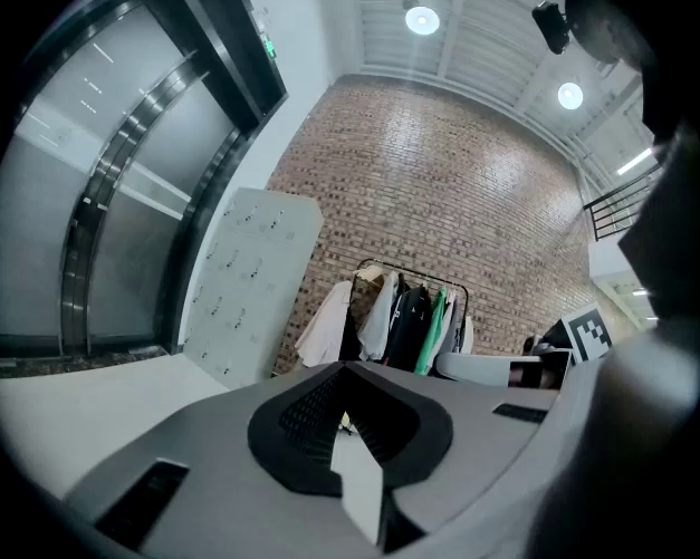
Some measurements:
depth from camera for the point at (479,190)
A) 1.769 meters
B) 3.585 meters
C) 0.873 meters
A
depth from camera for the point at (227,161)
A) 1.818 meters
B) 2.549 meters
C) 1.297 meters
C
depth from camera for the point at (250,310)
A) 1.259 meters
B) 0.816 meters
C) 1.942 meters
A
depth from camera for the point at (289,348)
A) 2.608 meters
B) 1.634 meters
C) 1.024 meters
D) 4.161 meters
B
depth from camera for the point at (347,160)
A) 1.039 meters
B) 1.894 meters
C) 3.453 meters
B
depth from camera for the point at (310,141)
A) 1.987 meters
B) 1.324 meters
A
